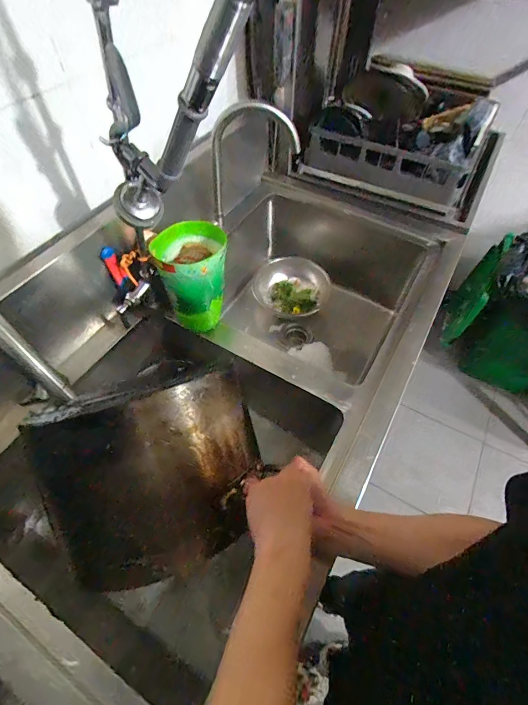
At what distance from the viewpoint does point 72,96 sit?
1.981 feet

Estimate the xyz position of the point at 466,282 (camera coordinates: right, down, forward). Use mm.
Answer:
(868, -299, 1458)

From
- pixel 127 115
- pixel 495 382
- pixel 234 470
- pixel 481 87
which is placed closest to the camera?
pixel 127 115

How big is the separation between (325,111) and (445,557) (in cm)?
107.1

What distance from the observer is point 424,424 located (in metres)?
1.422

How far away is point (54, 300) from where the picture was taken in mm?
686

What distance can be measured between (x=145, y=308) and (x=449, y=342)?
1.351m

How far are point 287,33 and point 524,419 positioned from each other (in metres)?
1.558

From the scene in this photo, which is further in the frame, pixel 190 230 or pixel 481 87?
pixel 481 87

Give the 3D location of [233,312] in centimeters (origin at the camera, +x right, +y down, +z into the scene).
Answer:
(-10.3, -13.2, 113.4)

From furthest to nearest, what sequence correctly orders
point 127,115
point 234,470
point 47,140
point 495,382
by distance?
point 495,382 > point 47,140 > point 234,470 > point 127,115

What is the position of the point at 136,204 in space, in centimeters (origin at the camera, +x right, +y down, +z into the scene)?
(-18.4, -21.3, 48.9)

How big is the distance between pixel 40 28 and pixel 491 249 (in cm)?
150.6

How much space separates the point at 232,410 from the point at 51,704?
0.413 metres

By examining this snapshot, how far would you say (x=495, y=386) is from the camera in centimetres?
149.3

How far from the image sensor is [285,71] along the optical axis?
0.817m

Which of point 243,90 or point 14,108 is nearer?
point 14,108

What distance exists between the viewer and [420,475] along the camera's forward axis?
131.4 cm

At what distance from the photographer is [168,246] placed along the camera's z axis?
28.28 inches

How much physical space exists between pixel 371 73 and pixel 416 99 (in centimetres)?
15.4

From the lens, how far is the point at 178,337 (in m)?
0.821

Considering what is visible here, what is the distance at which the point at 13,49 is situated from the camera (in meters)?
0.495

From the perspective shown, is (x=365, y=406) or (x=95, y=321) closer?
(x=365, y=406)
